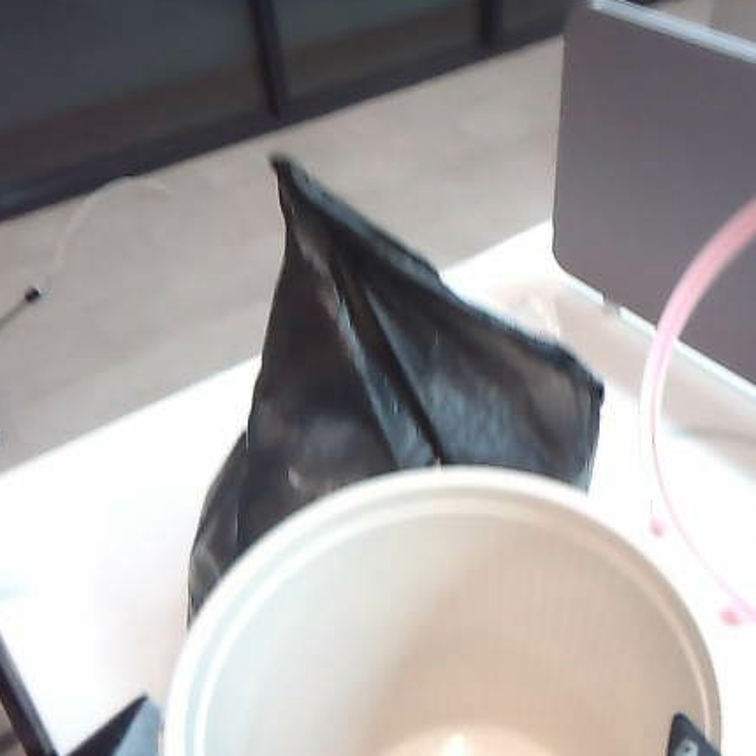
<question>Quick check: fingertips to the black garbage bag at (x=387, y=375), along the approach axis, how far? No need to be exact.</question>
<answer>35 centimeters</answer>
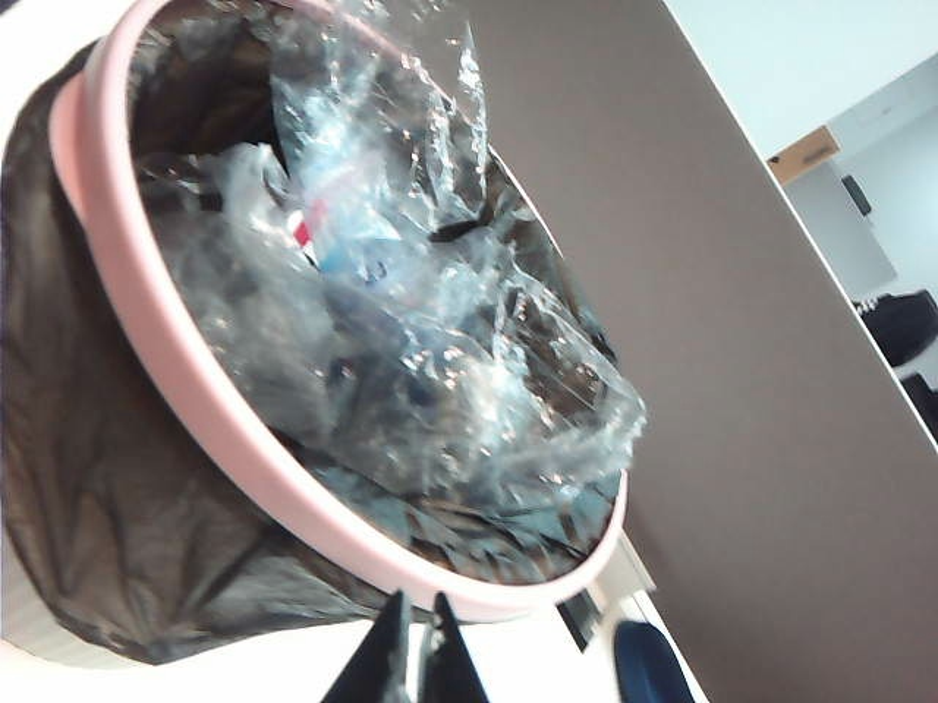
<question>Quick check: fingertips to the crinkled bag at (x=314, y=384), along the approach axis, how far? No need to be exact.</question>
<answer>10 centimeters</answer>
